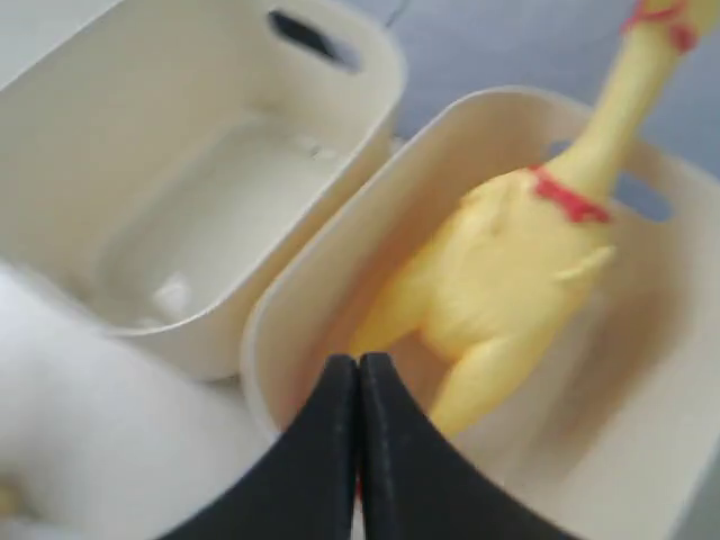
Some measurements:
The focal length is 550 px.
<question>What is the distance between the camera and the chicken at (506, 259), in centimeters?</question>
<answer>29.6 centimeters</answer>
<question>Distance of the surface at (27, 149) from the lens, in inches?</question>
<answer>12.7 inches</answer>
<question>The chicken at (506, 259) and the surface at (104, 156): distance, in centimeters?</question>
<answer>27.0 centimeters</answer>
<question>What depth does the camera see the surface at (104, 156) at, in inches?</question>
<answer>14.7 inches</answer>
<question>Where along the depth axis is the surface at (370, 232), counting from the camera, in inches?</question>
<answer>11.3 inches</answer>
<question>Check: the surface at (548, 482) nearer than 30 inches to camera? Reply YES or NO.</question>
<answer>YES</answer>
